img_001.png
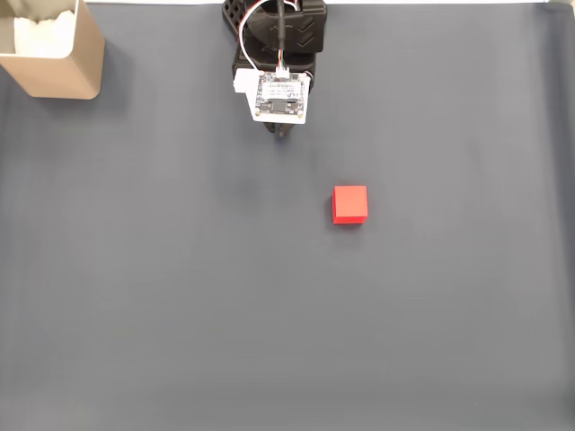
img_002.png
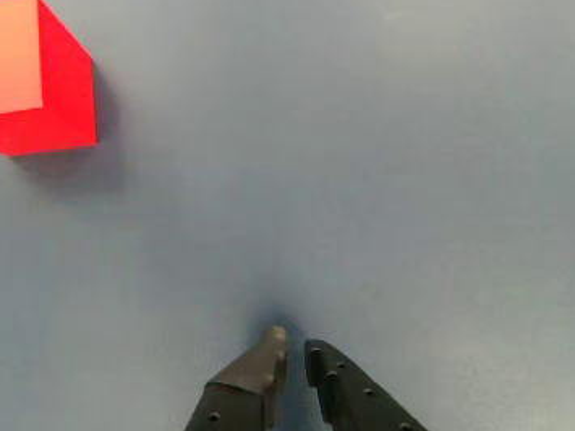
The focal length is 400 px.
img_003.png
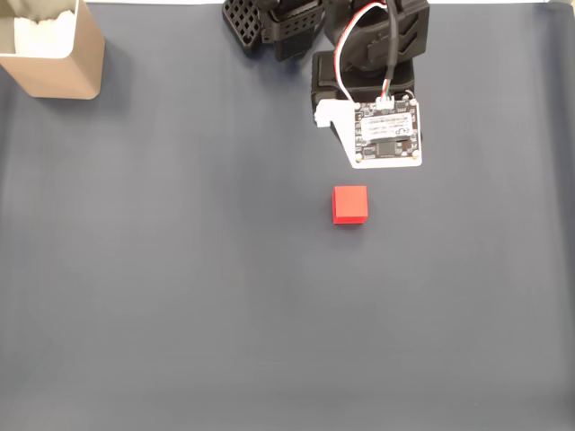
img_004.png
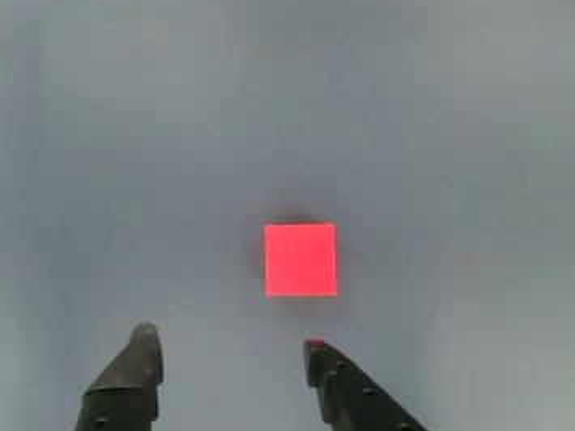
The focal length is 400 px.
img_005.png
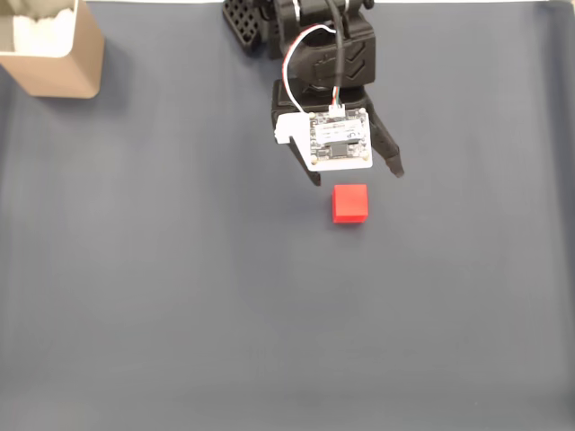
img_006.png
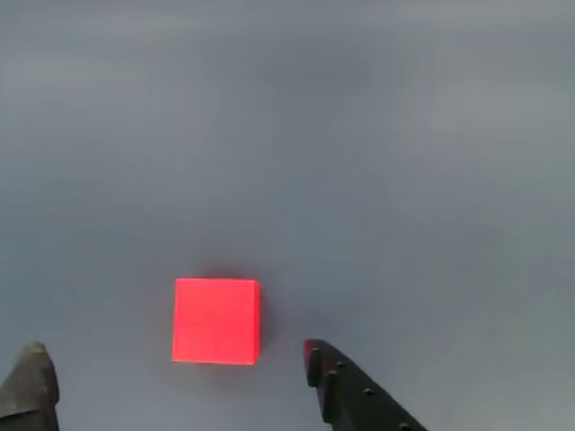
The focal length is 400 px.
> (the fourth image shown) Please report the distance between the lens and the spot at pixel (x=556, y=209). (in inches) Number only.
7.1
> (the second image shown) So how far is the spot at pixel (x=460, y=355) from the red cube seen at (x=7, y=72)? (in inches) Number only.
6.6
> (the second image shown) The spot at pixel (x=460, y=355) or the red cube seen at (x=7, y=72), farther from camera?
spot at pixel (x=460, y=355)
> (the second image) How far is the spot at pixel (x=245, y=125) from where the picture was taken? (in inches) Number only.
5.6
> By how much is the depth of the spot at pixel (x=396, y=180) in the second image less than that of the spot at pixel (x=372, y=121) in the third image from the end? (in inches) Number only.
1.5
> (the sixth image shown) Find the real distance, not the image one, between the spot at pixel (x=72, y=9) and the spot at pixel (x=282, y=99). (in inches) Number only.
4.8
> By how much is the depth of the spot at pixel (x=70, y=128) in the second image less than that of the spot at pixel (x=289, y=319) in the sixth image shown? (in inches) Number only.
1.9
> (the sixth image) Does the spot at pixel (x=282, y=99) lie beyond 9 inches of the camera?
No
